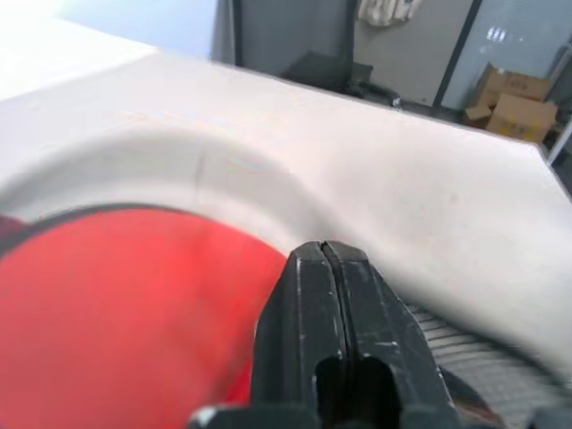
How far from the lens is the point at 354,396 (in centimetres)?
6.3

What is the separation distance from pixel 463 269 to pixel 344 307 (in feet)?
0.868

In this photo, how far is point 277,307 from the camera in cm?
7.2

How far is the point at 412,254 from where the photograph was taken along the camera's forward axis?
30.4cm

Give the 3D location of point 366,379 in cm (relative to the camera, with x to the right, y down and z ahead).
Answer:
(1.3, 2.7, 6.1)

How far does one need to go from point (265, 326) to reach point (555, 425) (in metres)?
0.046

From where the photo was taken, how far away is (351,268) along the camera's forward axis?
0.251 feet

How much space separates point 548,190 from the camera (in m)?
0.418

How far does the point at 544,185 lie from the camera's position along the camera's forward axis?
42.8cm

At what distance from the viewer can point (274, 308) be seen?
7.3 cm

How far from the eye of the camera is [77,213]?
22.2 centimetres

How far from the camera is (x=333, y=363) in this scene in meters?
0.060

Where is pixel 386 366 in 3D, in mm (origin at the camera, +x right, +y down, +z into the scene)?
(16, 24, 59)

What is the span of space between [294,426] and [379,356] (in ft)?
0.058

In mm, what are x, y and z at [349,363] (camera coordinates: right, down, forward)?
(10, 24, 61)
